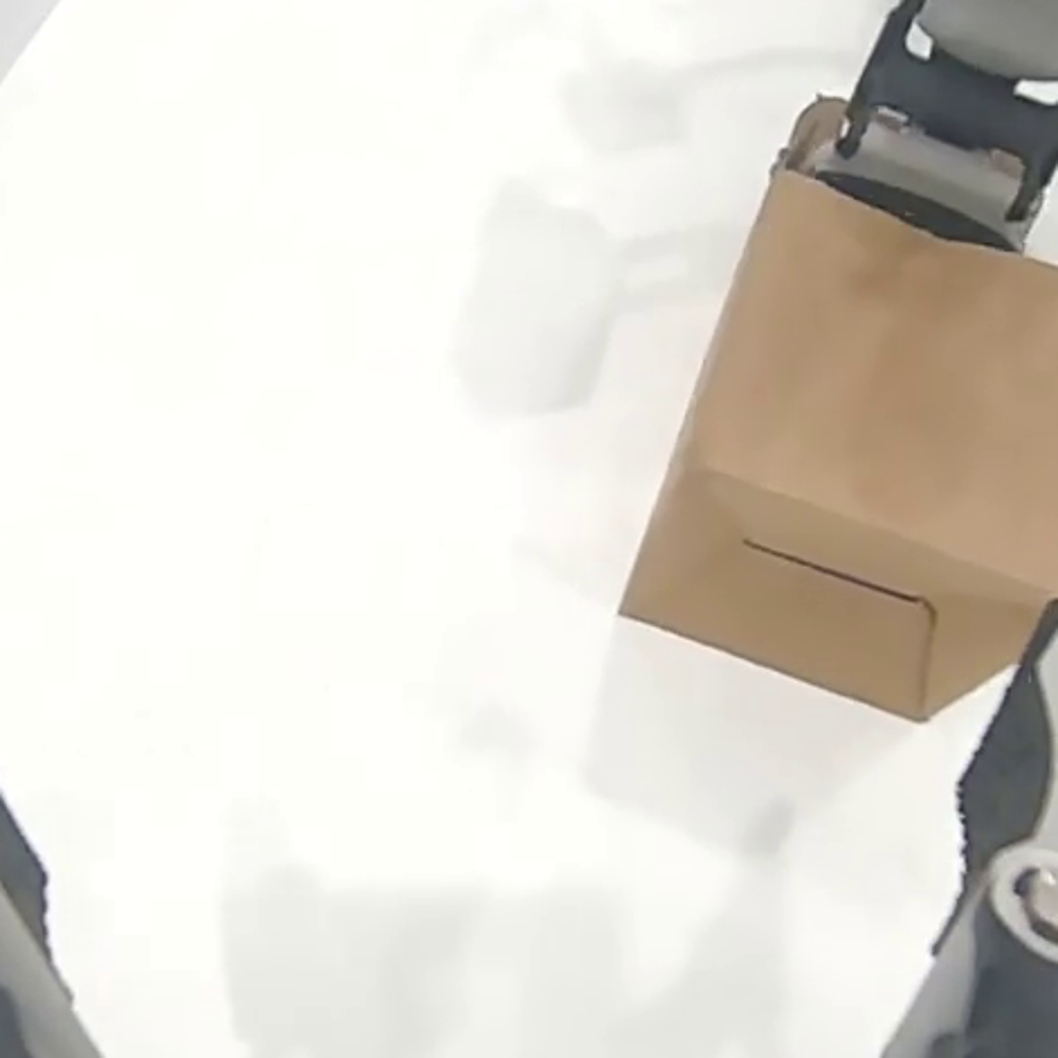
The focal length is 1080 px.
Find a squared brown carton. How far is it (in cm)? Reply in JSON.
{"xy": [910, 418], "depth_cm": 20.4}
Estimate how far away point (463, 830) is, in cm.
24.7
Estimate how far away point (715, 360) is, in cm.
21.1
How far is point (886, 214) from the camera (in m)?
0.227
